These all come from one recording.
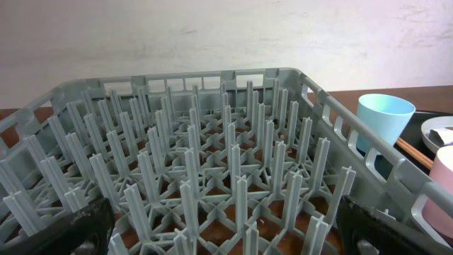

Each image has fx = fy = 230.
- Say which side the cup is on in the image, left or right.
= right
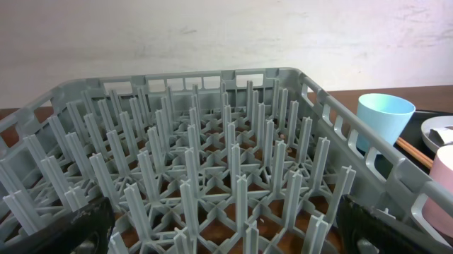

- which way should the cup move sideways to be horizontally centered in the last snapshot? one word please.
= left
